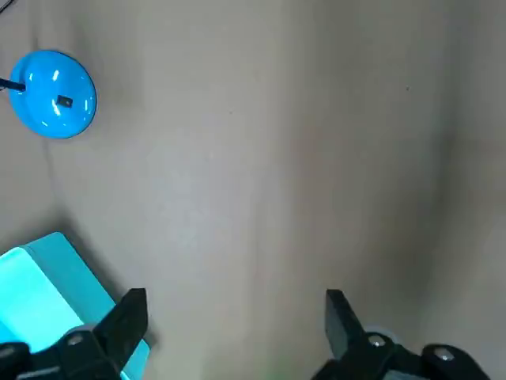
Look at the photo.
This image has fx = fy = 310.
is the screw @ [441, 352] on the gripper's right side
Write 1 for yes and 0 for no.
Answer:
1
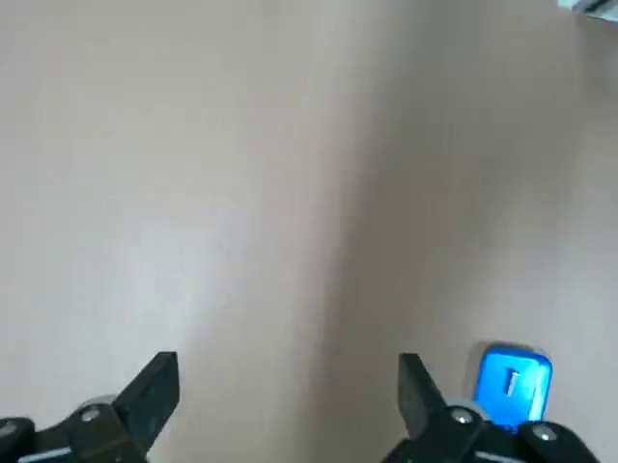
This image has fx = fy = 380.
is the screw @ [542, 431] on the gripper's right side
Write 1 for yes and 0 for no.
Answer:
1
